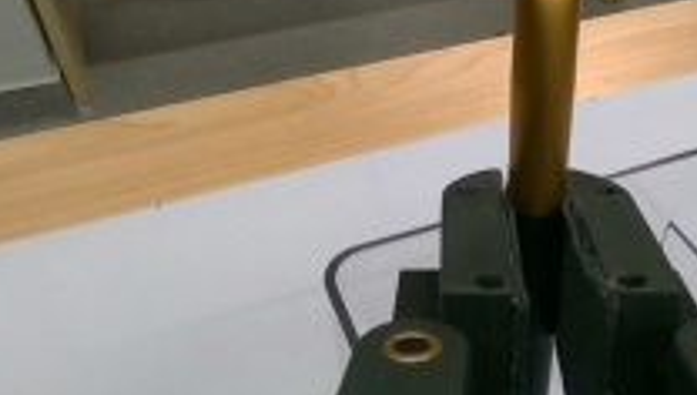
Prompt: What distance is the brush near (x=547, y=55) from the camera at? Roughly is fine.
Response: about 0.09 m

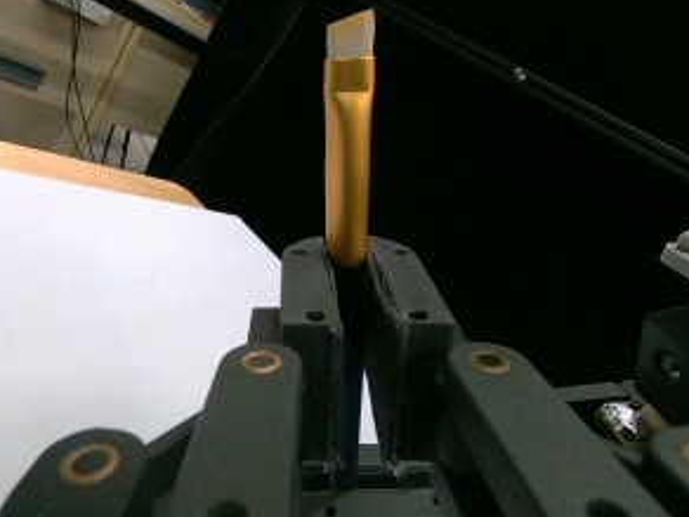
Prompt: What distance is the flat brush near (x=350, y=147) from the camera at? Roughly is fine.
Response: about 0.09 m

